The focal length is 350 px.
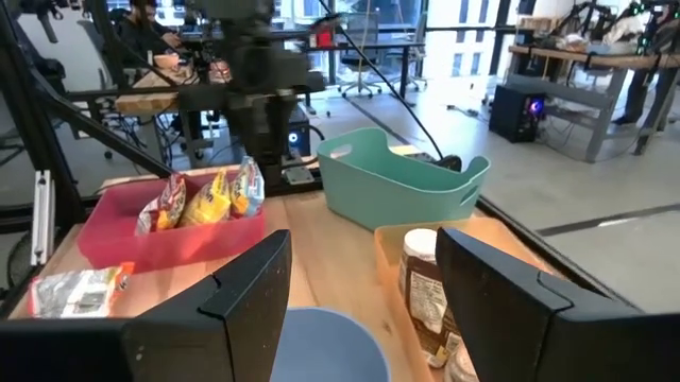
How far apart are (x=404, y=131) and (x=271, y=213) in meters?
3.15

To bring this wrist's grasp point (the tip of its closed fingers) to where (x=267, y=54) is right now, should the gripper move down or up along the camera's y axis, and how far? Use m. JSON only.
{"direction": "up", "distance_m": 0.163}

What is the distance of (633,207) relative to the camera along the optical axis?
2.33 metres

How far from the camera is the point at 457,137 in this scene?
3.58 meters

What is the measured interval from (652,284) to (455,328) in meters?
1.97

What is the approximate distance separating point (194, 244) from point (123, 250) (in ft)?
0.30

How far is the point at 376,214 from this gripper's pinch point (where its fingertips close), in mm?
454

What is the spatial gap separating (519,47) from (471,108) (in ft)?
3.21

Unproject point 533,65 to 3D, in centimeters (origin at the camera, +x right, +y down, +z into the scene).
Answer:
(198.3, -124.7, 349.0)

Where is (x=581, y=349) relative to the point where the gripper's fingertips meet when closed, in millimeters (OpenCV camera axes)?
(30, 8, -52)

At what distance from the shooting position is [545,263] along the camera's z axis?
0.51m

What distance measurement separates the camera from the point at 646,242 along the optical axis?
1.98m

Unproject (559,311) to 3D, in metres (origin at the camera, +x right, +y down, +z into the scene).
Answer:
(0.040, 0.022, 0.062)

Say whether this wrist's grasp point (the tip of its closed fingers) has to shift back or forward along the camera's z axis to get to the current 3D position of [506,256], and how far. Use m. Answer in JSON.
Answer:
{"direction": "back", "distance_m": 0.023}

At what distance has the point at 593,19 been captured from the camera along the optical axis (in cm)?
314.2

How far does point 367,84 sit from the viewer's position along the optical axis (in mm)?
4892

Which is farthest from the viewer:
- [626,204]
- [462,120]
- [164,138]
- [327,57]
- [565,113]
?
[327,57]

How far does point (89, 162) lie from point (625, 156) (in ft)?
15.39

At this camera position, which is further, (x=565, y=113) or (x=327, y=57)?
(x=327, y=57)

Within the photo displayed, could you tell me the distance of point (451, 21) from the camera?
14.643ft

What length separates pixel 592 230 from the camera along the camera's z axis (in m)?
2.08

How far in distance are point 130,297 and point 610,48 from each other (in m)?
3.68

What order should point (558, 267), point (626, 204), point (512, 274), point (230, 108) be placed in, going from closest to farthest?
point (512, 274), point (230, 108), point (558, 267), point (626, 204)

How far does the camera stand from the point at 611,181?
8.685 ft

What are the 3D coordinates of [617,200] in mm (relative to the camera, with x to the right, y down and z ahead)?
(1966, 84, 2415)

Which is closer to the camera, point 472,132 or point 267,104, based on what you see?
point 267,104

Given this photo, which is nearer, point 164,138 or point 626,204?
point 164,138
